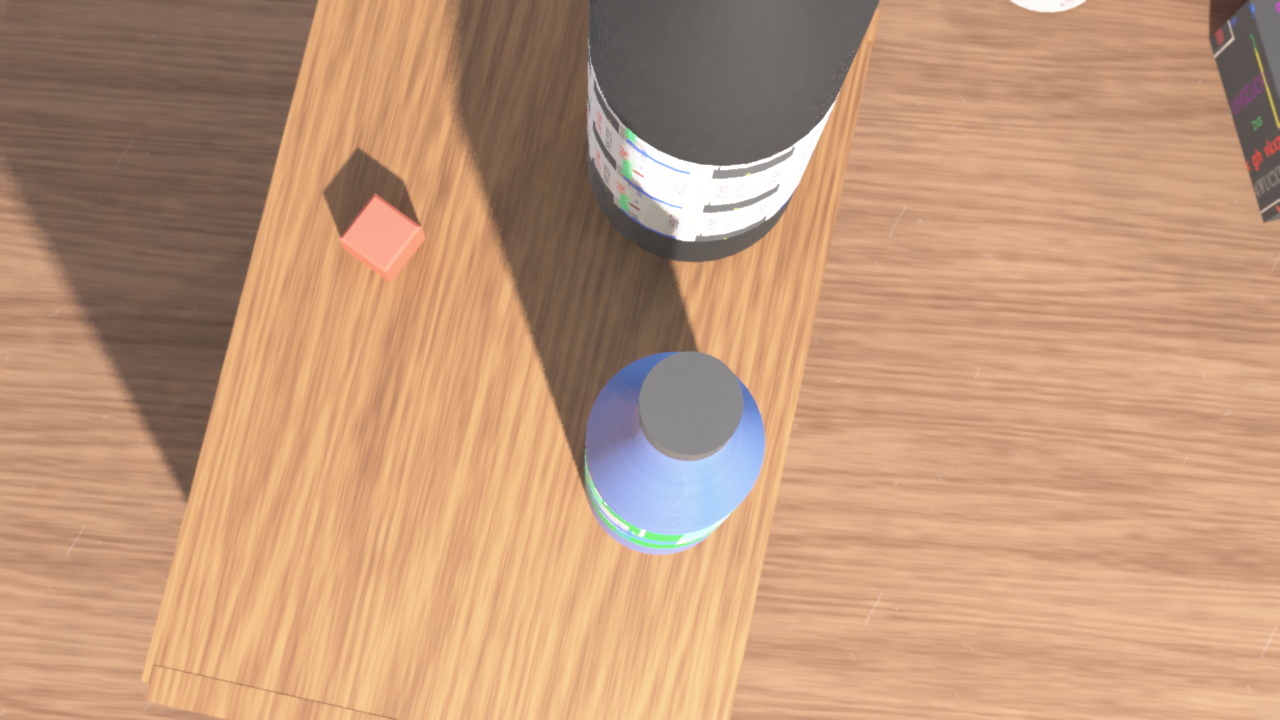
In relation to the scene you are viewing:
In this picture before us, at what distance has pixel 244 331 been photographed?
2.595 feet

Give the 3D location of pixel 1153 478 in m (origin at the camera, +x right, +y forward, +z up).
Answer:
(0.314, 1.192, -0.073)

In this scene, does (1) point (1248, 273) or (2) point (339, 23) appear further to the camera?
(1) point (1248, 273)

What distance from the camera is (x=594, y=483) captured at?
66.1cm

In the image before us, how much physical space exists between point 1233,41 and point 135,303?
693mm

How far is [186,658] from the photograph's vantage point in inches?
30.31

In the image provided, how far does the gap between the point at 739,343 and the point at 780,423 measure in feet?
0.121

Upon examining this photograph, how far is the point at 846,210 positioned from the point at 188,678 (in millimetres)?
583

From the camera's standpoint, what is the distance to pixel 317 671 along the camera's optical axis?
2.529 feet

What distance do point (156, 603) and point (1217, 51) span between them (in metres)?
0.738

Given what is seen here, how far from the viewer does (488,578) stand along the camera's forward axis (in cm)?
77.8

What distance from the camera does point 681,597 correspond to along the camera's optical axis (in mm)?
780

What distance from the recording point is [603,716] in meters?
0.771

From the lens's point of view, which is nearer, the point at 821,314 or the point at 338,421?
the point at 338,421

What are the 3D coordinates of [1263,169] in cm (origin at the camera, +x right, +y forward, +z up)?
(38.4, 120.0, 11.7)

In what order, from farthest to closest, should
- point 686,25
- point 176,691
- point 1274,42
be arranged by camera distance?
point 1274,42
point 176,691
point 686,25

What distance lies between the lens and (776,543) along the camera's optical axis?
1.179 m
